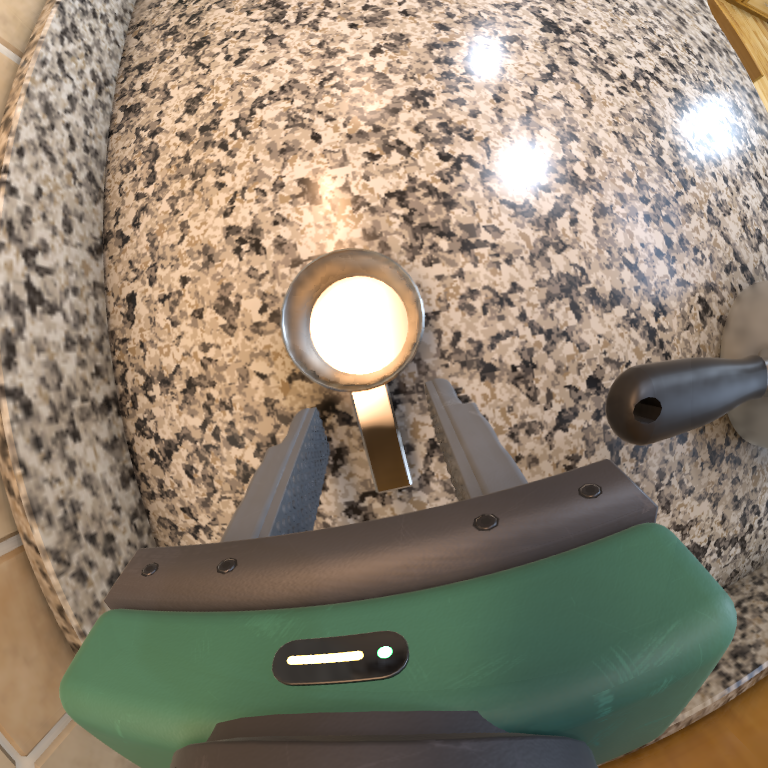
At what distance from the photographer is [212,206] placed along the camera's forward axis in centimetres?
21.4

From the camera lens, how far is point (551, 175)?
205mm

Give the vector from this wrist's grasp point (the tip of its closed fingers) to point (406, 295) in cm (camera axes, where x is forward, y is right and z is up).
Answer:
(1.0, 1.5, 6.1)

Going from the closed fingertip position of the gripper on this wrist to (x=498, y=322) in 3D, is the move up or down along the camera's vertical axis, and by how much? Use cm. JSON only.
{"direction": "up", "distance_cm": 5.1}

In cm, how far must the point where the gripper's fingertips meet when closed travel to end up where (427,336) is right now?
5.9

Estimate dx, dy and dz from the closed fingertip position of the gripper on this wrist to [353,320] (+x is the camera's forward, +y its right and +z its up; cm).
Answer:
(2.7, -1.3, 5.1)

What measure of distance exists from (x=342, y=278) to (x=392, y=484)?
11.3 centimetres

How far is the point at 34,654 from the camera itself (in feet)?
0.362

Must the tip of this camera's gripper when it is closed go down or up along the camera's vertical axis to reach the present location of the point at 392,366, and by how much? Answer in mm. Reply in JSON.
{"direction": "up", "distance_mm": 25}

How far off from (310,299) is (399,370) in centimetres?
6.6

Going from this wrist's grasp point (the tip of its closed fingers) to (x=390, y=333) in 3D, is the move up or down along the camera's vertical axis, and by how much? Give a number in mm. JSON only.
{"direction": "up", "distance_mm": 43}

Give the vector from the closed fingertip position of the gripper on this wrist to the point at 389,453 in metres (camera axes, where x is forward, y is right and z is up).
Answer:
(-0.003, 0.006, -0.017)

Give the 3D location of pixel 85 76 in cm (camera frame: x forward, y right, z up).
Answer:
(16.7, -22.5, 23.1)

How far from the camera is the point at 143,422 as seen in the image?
0.226m

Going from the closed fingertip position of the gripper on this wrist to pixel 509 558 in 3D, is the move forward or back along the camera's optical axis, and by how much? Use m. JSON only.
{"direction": "back", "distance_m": 0.130}

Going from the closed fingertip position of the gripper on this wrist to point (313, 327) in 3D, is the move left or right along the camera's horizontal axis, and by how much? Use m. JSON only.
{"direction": "left", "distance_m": 0.035}

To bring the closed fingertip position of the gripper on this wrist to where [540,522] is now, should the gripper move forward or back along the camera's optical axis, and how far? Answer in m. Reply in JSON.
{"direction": "back", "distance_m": 0.124}

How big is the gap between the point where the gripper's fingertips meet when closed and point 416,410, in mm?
40

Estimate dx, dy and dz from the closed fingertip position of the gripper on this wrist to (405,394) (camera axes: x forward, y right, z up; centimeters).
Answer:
(3.3, 1.6, 1.0)

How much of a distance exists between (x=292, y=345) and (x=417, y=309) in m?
0.062
